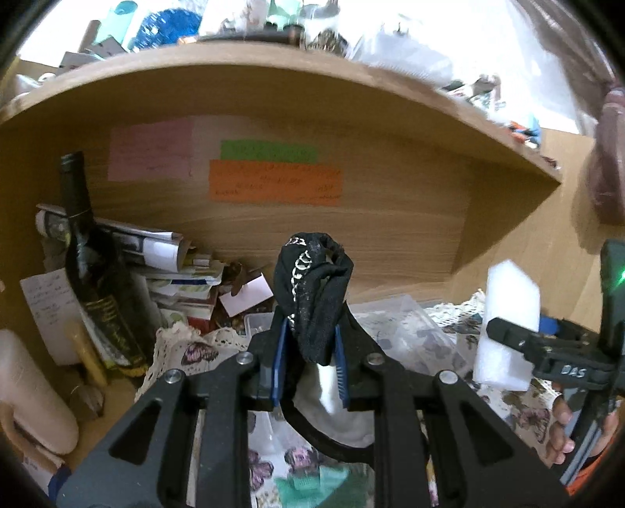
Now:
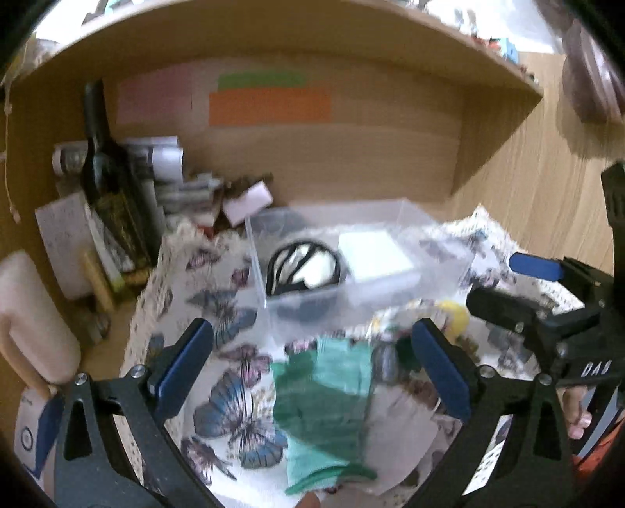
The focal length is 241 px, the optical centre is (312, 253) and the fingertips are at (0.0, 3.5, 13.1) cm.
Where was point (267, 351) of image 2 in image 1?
[268, 459]
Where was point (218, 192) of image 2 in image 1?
[215, 288]
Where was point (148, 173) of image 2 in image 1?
[138, 261]
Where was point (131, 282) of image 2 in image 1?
[127, 374]
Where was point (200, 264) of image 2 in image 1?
[197, 359]
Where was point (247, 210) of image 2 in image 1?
[246, 304]
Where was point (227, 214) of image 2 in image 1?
[225, 307]
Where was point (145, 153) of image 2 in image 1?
[135, 242]
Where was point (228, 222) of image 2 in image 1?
[226, 314]
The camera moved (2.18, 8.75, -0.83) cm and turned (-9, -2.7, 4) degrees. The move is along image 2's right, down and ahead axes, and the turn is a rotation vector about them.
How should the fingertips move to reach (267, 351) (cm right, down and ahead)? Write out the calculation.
Match in image 1: (268, 459)
Lens distortion: too large to triangulate
Depth by eye: about 21.8 cm
Right of the camera: about -4.4 cm
Down from the camera: about 9.6 cm
Offset = (right, down, depth) - fingertips = (-4.4, 9.6, 21.8) - (0.0, 3.5, 13.1) = (-4.4, 6.1, 8.7) cm
Would closing now pinch that exact spot? no
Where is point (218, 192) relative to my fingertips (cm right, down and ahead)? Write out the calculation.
Match in image 1: (215, 288)
Lens distortion: too large to triangulate
Depth by eye: about 30.3 cm
Right of the camera: about -12.8 cm
Down from the camera: about -8.3 cm
Offset = (right, down, depth) - fingertips = (-12.8, -8.3, 30.3) - (0.0, 3.5, 13.1) = (-12.8, -11.8, 17.2) cm
Would closing now pinch that exact spot? no
